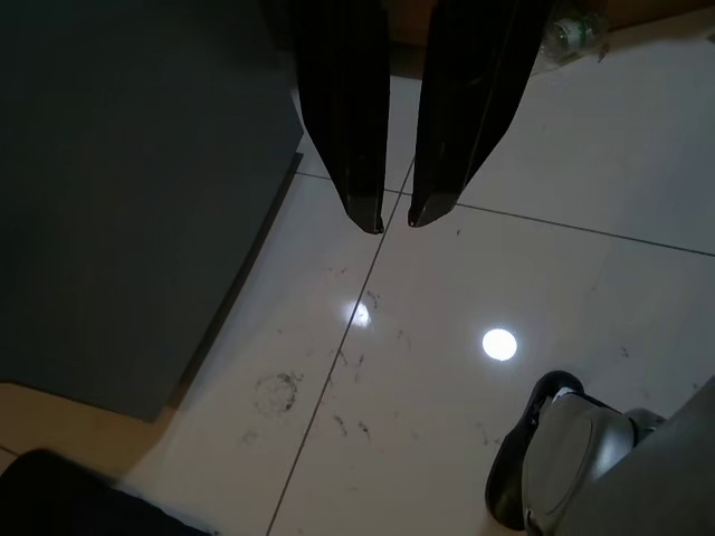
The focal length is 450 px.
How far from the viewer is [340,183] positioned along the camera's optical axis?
8.4 centimetres

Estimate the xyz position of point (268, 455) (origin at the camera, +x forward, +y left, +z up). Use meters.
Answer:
(0.611, 0.121, -0.260)

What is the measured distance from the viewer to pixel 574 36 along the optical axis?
2.386ft

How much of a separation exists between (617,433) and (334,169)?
9.20 inches

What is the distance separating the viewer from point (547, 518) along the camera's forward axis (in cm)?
25.5

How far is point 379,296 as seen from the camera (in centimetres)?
66.2

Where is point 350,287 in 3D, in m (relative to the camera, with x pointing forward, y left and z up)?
(0.677, 0.011, -0.037)

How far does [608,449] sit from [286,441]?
467mm

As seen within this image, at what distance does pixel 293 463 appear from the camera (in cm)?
60.1

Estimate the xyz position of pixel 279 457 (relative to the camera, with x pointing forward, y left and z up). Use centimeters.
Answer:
(60.7, 10.5, -26.1)

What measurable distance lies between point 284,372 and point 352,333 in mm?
113

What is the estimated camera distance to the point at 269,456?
610mm

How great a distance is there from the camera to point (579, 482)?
23.3 centimetres

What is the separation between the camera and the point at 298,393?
0.633 metres

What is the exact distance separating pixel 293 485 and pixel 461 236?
415 millimetres

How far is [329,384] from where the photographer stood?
0.630 m
